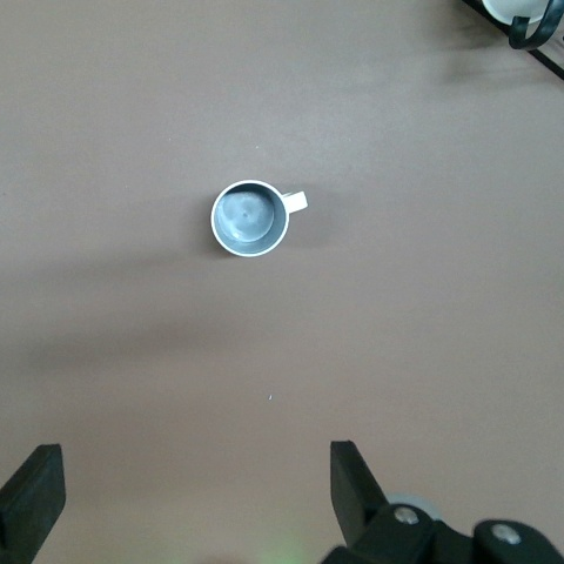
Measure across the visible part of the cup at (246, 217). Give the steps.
Real size ≈ 9.7 cm
Endpoints: (213, 209), (287, 228)
Size in pixels = sqrt((287 - 213)^2 + (228 - 209)^2) = 76 px
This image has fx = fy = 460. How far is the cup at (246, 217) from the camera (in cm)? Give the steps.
Distance = focal length * real size / size in pixels = 460 * 9.7 / 76 = 58.7 cm
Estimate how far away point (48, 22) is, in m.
0.54
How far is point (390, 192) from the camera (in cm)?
57.5
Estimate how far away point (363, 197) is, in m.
0.58
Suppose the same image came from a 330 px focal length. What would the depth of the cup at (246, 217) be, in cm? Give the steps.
Distance = focal length * real size / size in pixels = 330 * 9.7 / 76 = 42.1 cm
